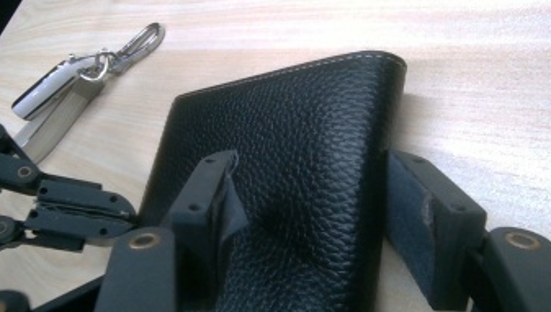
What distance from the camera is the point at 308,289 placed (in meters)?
0.085

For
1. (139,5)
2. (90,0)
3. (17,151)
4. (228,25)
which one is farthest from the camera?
(90,0)

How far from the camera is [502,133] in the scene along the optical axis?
105mm

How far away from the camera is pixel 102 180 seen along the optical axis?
8.13 inches

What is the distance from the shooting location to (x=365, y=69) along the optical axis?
99 mm

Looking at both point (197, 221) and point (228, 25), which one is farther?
point (228, 25)

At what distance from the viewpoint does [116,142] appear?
0.701 feet

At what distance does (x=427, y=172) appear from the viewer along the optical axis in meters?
0.080

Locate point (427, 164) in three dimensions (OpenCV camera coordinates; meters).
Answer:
(0.036, 0.002, 0.084)

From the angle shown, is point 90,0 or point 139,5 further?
point 90,0

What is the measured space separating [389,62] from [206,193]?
0.061 metres

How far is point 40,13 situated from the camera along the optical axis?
1.323 feet

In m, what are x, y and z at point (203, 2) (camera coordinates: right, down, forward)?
(-0.045, -0.097, 0.222)

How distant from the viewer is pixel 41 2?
41.8 cm

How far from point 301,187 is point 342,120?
0.070ft

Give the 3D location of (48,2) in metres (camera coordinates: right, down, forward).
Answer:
(-0.259, -0.175, 0.402)

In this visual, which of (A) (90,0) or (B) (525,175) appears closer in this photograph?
(B) (525,175)

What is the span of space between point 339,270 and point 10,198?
0.277 metres

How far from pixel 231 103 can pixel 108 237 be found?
0.255ft

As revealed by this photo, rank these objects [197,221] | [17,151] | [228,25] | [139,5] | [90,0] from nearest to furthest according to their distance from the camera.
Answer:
[197,221]
[17,151]
[228,25]
[139,5]
[90,0]

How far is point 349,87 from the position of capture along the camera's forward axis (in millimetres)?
100

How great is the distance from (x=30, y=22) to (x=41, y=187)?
363 mm

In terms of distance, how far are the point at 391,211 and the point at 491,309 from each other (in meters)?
0.031
